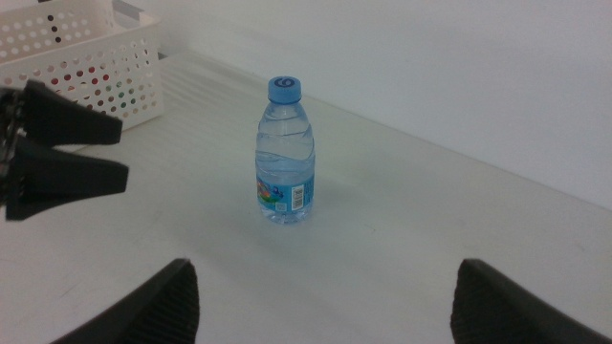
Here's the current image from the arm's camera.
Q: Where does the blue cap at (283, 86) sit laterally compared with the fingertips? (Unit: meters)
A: 0.029 meters to the left
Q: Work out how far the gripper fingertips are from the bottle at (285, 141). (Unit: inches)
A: 12.4 inches
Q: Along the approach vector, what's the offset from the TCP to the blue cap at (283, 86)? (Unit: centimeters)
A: 30.7 centimeters
